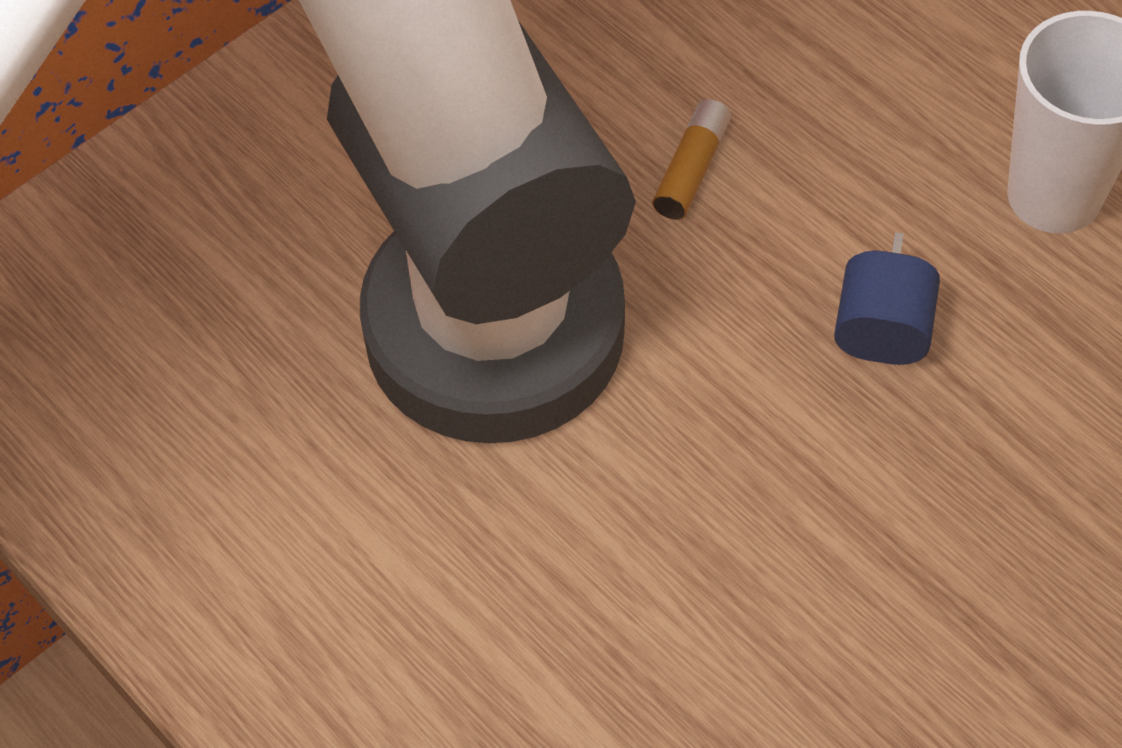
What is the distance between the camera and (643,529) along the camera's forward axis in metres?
0.97

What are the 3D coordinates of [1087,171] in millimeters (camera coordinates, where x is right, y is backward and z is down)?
(246, -993, -95)

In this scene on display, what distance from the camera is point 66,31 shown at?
1178 mm

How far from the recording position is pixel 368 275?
1003 mm

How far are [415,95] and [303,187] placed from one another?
288 millimetres

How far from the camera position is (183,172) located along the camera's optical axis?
3.538 feet

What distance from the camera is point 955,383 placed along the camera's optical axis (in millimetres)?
1004

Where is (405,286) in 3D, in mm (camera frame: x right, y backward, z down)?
(-73, -997, -41)

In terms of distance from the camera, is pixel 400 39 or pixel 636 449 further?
pixel 636 449

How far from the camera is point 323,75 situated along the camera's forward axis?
3.638 feet

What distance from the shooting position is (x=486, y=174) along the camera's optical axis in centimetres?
84.5

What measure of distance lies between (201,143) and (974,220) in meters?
0.39

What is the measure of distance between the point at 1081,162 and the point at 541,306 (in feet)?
0.86

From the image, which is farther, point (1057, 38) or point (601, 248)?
point (1057, 38)

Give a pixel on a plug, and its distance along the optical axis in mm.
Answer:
(887,306), 980 mm

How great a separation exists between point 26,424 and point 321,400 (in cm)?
13.9

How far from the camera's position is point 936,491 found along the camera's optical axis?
97.5 centimetres

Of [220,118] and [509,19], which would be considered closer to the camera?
[509,19]
